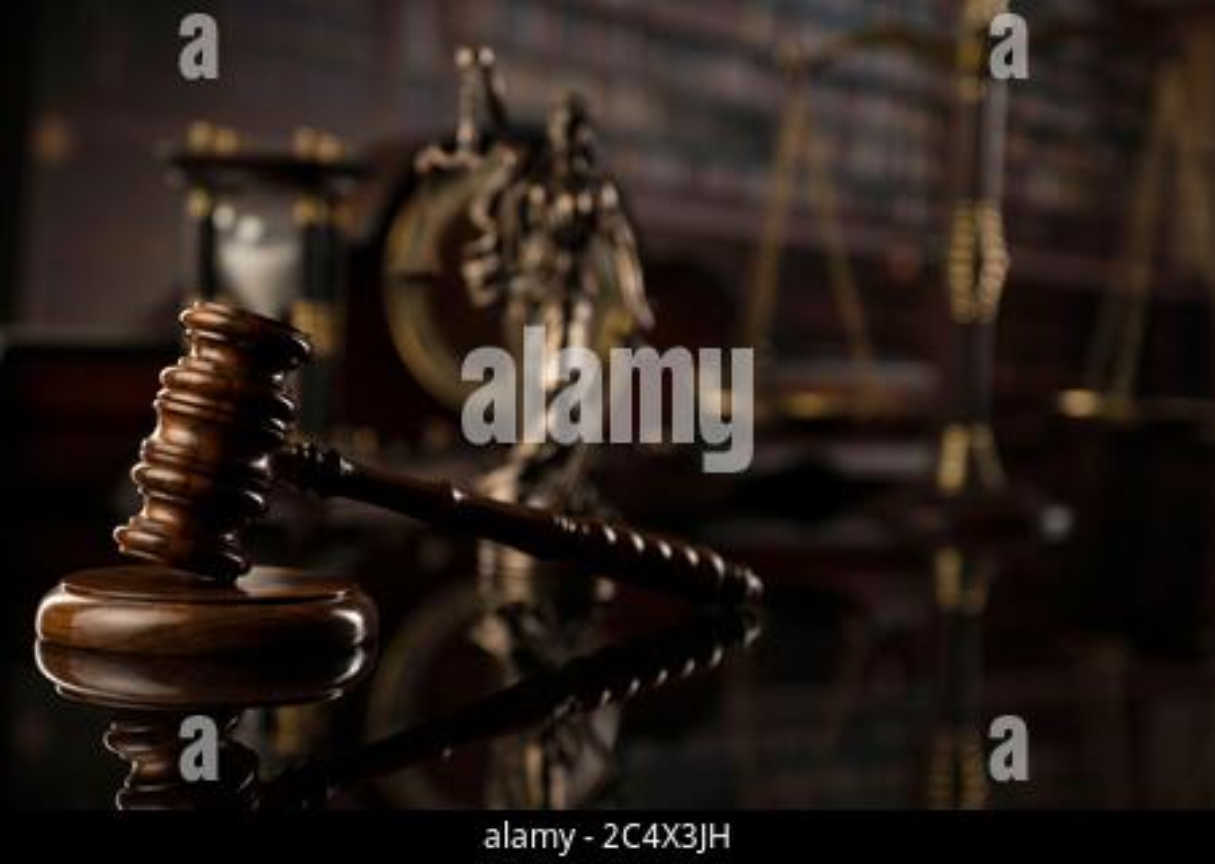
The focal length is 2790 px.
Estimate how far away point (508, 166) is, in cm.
120.0
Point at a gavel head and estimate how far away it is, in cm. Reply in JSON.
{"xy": [214, 441], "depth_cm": 85.8}
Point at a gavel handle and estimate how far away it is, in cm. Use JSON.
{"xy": [527, 530], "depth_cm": 97.0}
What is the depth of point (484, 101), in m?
1.20
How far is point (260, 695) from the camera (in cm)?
82.0
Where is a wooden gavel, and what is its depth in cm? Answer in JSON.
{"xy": [252, 454], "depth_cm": 86.9}
